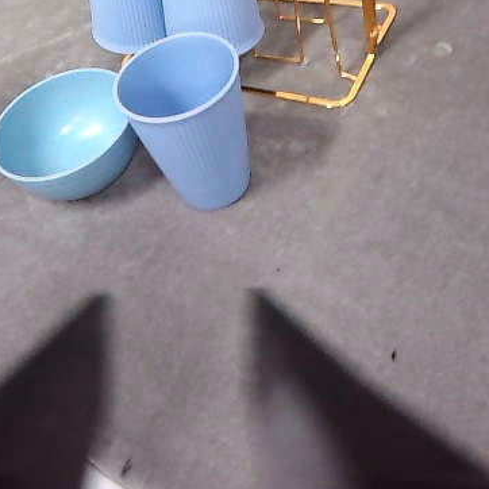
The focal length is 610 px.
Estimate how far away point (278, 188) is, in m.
0.441
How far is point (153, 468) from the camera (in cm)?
33.7
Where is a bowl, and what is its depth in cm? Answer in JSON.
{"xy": [64, 141], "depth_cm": 51.8}
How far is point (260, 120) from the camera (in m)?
0.491
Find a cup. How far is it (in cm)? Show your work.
Pixel: (178, 93)
Edges: (172, 37), (190, 204)
Size in pixels = sqrt((190 - 172)**2 + (204 - 37)**2) = 168 px
Real size ~ 11.8 cm
Depth = focal length * real size / size in pixels = 610 * 11.8 / 168 = 42.8 cm
